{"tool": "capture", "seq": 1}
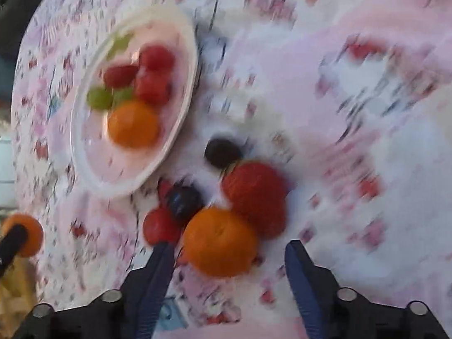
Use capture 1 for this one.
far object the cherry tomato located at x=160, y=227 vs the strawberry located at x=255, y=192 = the cherry tomato
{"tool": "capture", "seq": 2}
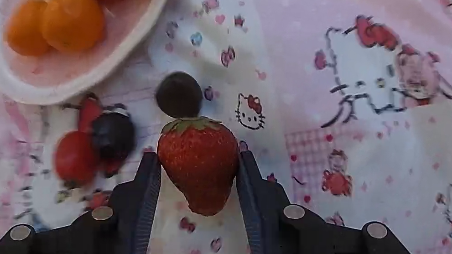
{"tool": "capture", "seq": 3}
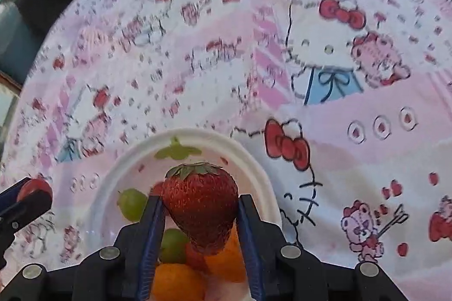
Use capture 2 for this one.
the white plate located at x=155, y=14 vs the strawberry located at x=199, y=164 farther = the white plate
